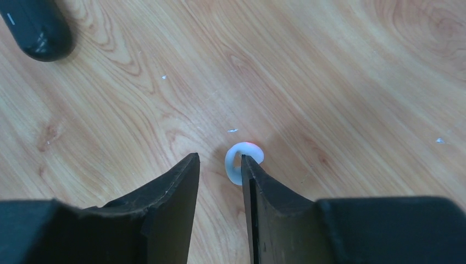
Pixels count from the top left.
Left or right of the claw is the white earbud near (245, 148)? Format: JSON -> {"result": "right"}
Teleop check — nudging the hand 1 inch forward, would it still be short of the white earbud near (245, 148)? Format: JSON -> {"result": false}
